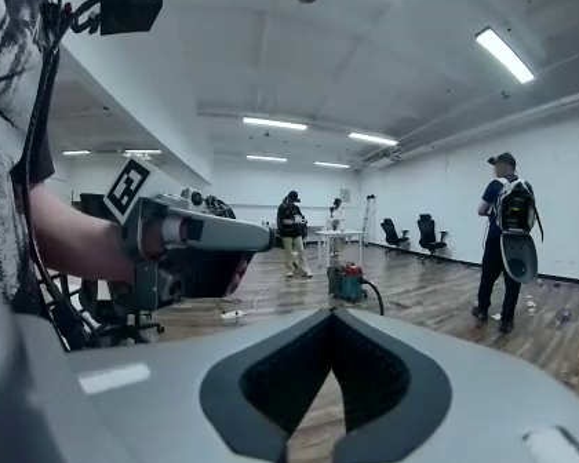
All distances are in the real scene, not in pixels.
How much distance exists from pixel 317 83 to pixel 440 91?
2.483 m

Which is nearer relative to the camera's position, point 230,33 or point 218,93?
point 230,33

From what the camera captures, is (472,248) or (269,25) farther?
(472,248)

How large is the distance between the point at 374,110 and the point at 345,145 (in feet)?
5.983

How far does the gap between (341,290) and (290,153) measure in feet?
16.051

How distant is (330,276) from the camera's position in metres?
2.839

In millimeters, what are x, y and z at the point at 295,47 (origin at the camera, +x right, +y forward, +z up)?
(-32, 2585, 2819)

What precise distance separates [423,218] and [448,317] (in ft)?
10.736

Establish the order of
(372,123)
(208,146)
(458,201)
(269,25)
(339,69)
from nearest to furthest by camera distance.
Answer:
(269,25) → (339,69) → (458,201) → (372,123) → (208,146)

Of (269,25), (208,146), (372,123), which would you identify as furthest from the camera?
(208,146)

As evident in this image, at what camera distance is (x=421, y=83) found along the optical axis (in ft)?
9.367

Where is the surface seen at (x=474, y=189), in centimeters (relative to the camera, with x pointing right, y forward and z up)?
(366.8, 313.3, 79.5)

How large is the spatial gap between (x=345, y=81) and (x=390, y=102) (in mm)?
1196

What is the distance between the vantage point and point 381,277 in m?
3.381

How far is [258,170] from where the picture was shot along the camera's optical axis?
6.437 m

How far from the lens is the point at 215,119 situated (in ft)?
15.356

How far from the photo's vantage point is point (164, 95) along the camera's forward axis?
107.97 inches

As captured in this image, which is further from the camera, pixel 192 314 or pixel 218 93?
pixel 218 93

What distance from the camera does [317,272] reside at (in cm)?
400.1

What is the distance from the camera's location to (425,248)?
167.34 inches

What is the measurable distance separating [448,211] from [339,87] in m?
3.592

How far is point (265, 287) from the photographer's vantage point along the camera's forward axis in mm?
3259

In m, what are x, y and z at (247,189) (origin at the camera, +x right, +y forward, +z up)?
(-1.312, 6.465, 1.274)
